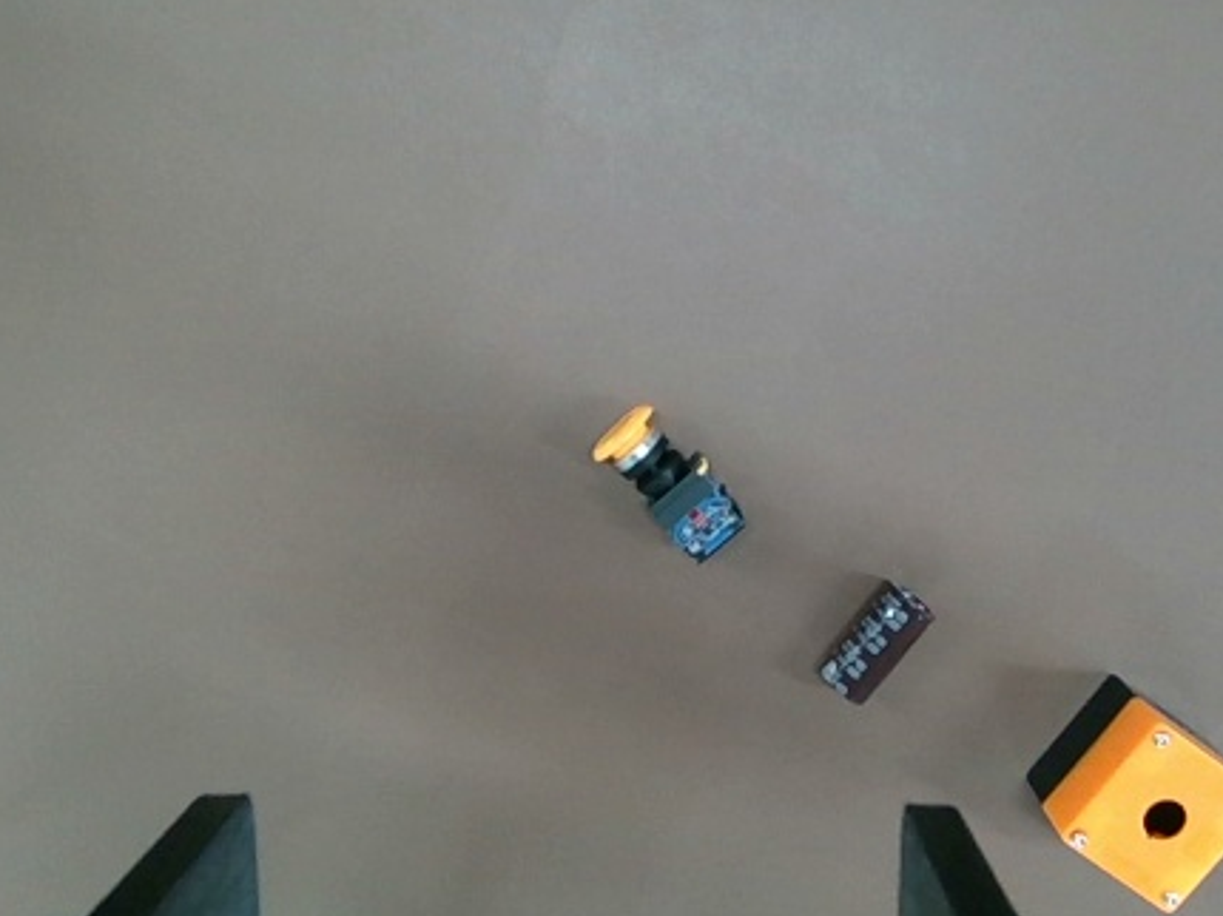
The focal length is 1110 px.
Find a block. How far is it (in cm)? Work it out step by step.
Location: (1130, 789)
Opposite edges: (1089, 859), (1194, 735)
Apparent size = sqrt((1194 - 1089)^2 + (859 - 735)^2) = 162 px
Real size ≈ 8.0 cm
Distance = focal length * real size / apparent size = 1110 * 8.0 / 162 = 54.8 cm
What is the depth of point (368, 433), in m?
0.581
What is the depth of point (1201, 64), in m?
0.534
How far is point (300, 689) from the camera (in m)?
0.607
